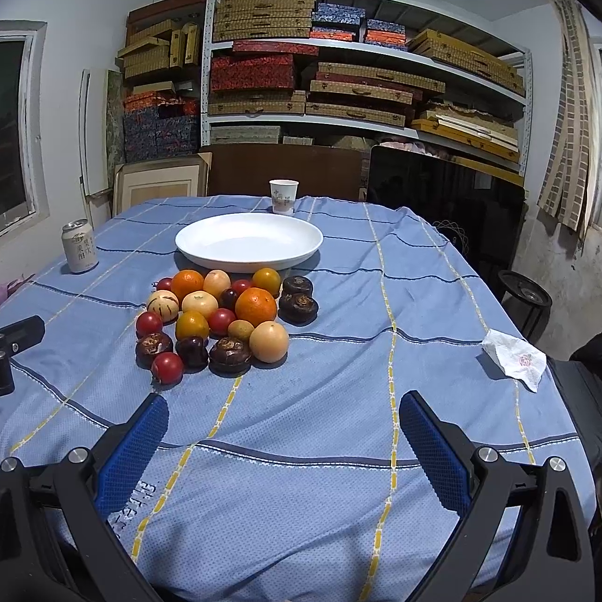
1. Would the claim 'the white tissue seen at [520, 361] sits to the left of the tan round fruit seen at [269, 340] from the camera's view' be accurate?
No.
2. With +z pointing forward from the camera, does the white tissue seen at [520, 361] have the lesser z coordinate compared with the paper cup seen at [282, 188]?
Yes.
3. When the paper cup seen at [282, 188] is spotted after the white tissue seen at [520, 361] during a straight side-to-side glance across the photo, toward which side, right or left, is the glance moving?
Left.
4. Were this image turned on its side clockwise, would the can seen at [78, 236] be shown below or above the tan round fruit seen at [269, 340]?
Above.
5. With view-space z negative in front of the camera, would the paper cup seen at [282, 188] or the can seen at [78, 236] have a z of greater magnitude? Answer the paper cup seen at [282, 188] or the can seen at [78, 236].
The paper cup.
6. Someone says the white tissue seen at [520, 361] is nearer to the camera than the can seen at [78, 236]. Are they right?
Yes.
